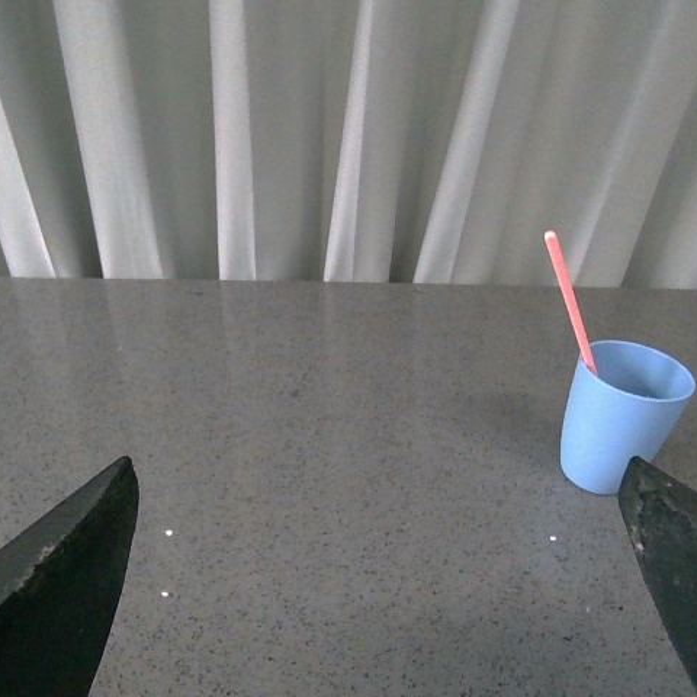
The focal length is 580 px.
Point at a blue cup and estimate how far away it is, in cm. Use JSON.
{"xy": [625, 410], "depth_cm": 38.9}
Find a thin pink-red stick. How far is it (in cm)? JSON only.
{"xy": [559, 265], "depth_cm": 36.0}
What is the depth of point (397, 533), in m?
0.406
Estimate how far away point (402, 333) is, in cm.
64.7
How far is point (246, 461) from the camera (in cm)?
46.5
